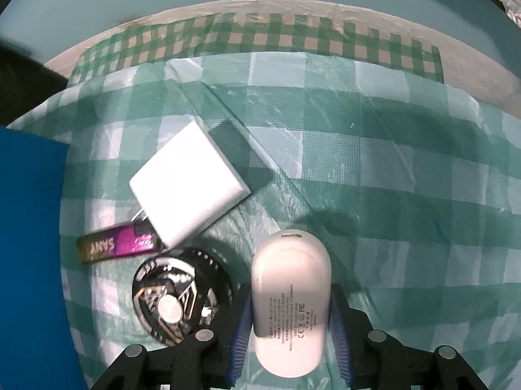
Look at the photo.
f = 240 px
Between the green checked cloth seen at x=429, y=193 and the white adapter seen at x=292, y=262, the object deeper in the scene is the green checked cloth.
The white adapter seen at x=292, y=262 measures 3.3 centimetres across.
